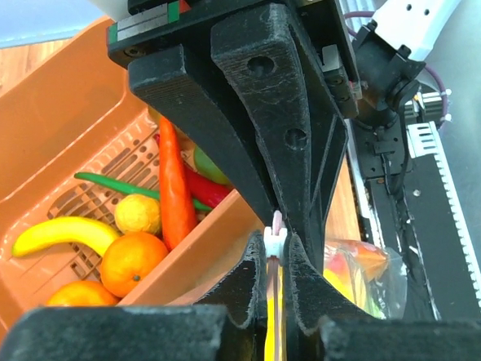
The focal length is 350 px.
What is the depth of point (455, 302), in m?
0.423
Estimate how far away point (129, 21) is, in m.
0.108
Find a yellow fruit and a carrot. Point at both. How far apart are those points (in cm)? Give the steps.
Yellow fruit: at (137, 211), depth ≈ 41.7 cm
Carrot: at (178, 214), depth ≈ 41.2 cm
Difference in the image plane ≈ 5.0 cm
Depth difference = 41.7 - 41.2 = 0.5 cm
Total distance = √(difference in the image plane² + depth difference²) = √(5.0² + 0.5²) = 5.0 cm
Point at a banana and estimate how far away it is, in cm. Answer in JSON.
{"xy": [65, 229], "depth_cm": 42.7}
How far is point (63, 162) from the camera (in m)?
0.476
